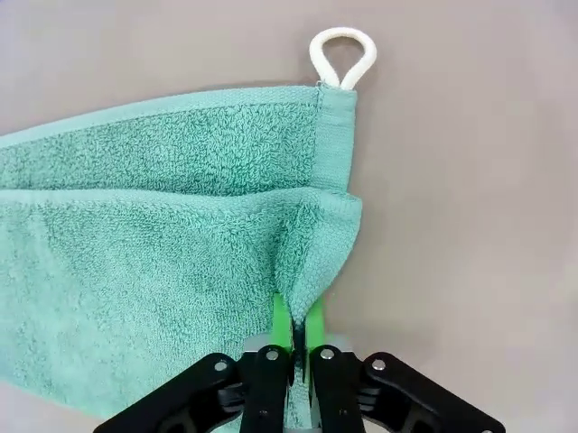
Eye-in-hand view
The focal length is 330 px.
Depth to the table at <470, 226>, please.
~5.7 inches

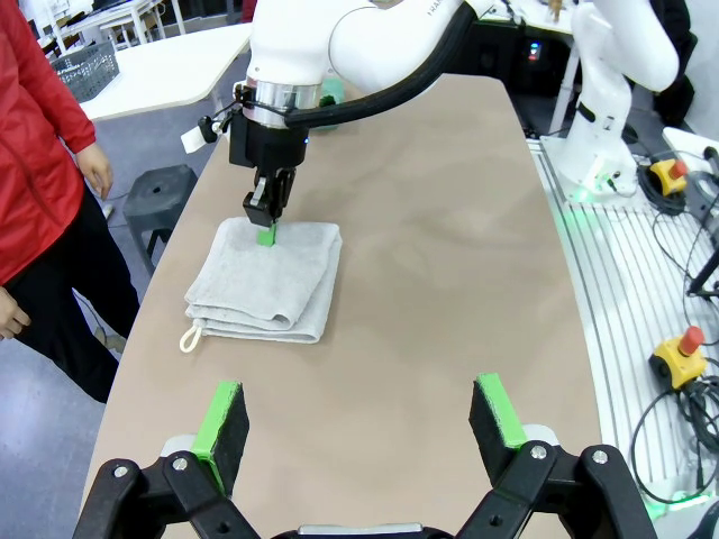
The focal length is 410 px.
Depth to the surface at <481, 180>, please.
~25.3 inches

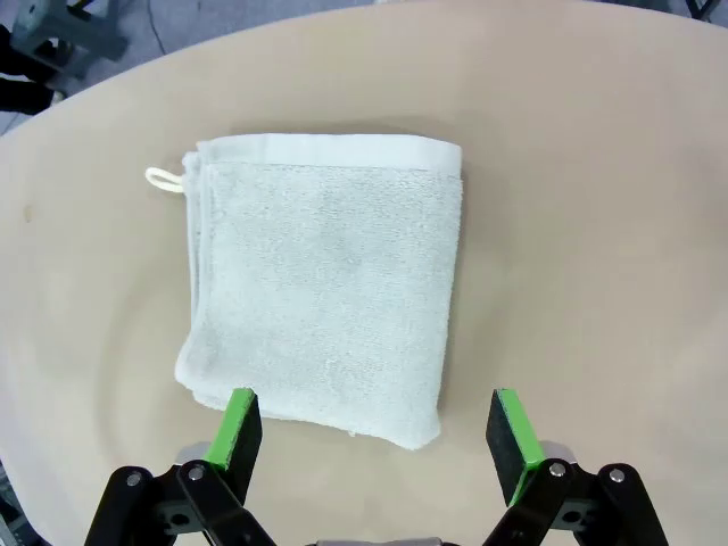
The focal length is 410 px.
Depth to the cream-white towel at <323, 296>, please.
~9.7 inches

